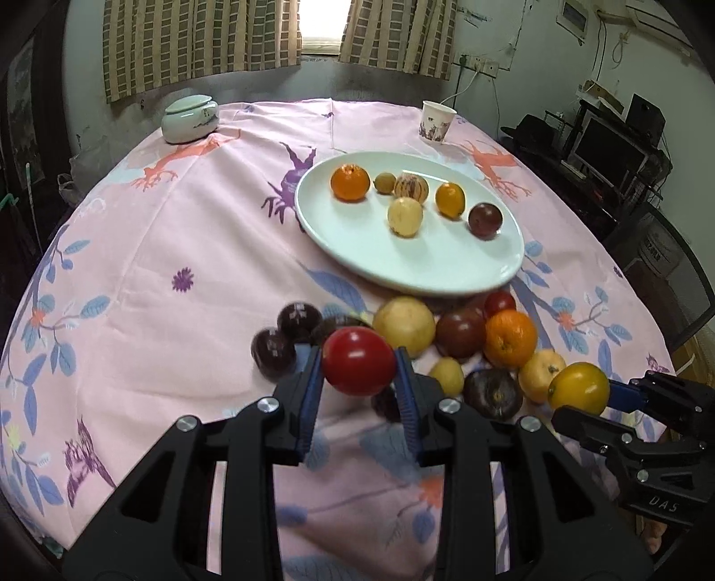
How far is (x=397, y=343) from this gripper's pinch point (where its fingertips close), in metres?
0.06

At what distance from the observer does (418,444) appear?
68 mm

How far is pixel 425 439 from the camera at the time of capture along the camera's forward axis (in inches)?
2.62

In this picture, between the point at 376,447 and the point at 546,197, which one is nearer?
the point at 376,447

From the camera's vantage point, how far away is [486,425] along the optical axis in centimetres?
7.1

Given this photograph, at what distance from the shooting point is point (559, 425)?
10.5cm

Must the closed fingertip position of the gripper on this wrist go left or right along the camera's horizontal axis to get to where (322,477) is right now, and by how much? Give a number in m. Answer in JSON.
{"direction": "left", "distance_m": 0.020}

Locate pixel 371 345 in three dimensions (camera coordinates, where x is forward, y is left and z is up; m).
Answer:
(0.105, -0.006, -0.024)

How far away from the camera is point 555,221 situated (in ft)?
1.15

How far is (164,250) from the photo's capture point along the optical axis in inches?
9.28

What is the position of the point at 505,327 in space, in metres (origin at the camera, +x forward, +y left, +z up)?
(0.178, -0.107, -0.032)

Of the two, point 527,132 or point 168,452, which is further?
point 527,132

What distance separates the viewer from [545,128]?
0.92 m

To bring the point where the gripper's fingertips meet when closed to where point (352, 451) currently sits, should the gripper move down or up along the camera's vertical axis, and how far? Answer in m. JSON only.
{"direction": "down", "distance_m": 0.069}

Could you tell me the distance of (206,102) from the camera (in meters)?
0.42

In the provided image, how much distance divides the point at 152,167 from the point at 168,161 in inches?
1.30

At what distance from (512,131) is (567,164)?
335 mm

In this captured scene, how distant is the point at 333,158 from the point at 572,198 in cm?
102.9

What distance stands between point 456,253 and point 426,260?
0.132 ft

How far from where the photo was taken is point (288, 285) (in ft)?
0.74

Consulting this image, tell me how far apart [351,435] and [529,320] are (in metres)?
0.15

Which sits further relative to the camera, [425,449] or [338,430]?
[338,430]

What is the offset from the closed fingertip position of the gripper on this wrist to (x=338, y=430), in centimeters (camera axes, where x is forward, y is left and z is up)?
(2.5, 1.1, -5.8)

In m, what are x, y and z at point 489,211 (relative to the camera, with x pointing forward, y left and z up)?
(0.272, -0.146, 0.080)

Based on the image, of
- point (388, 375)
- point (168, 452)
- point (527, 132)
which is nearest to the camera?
point (168, 452)

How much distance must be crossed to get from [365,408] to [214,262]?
0.613ft

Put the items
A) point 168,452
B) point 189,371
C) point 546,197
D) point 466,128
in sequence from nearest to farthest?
point 168,452 → point 189,371 → point 546,197 → point 466,128
